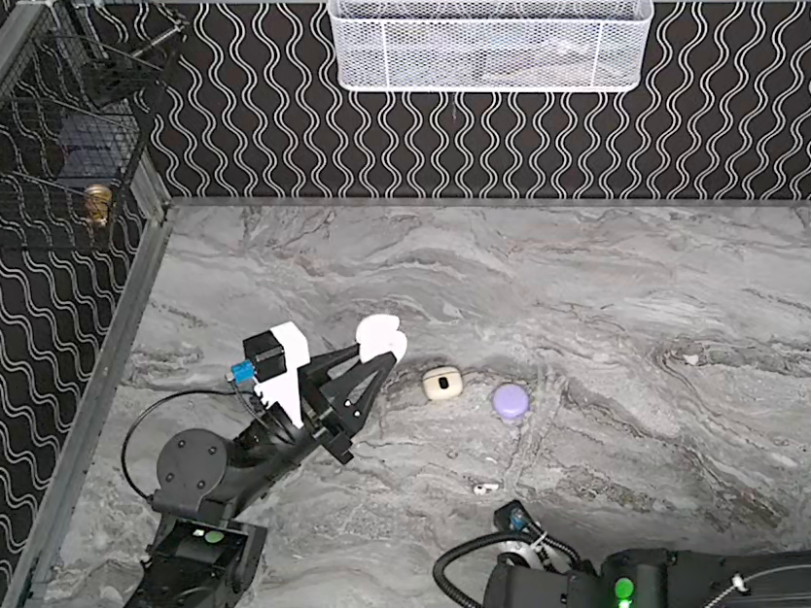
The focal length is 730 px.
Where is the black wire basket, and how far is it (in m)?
(43, 150), 0.952 m
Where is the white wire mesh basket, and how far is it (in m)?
(395, 30), 1.039 m
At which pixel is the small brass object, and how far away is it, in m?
(97, 195), 0.831 m
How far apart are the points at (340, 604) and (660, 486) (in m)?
0.415
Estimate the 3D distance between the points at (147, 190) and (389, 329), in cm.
72.7
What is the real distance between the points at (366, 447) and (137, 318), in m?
0.421
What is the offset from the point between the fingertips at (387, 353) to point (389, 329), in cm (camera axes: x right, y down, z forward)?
0.2, -2.3, -0.4
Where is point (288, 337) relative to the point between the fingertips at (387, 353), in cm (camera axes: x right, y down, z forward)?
-7.5, -2.2, -8.8
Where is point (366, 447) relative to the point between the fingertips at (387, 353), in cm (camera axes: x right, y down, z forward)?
-5.6, 15.0, 25.5
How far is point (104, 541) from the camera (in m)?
0.880
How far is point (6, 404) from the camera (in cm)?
86.9
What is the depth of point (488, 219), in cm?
121.1
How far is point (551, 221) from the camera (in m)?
1.202
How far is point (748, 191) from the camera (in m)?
1.256
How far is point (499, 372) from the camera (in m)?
1.029
